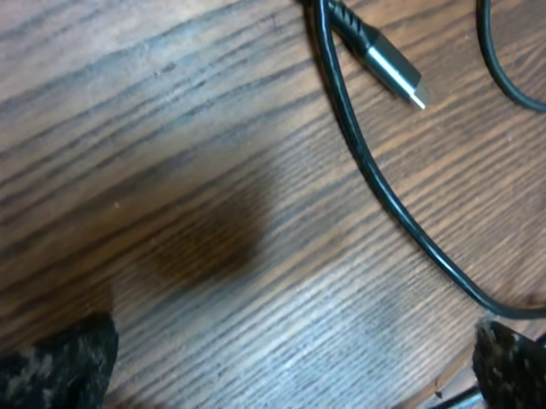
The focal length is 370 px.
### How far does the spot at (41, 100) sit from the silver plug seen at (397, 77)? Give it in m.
0.100 m

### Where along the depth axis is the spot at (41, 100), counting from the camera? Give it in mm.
98 mm

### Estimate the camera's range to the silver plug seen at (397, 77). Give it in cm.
11.4 cm

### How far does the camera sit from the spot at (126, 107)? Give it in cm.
10.3 cm

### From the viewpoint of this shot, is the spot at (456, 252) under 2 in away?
nope

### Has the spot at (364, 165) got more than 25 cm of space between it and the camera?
nope

